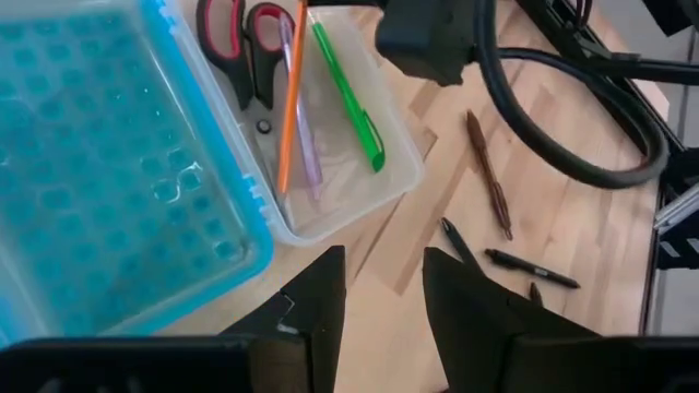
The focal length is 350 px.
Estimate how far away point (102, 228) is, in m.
0.208
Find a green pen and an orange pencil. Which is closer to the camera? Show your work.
Green pen: at (369, 138), depth ≈ 30.1 cm
Orange pencil: at (289, 138), depth ≈ 25.6 cm
Compare the depths: 25.6 < 30.1
Closer to the camera: orange pencil
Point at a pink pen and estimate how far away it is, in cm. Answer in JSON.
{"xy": [314, 174], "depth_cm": 27.2}
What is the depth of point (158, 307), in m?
0.212
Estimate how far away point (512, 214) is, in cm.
38.0
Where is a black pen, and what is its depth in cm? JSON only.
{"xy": [508, 261], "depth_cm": 35.3}
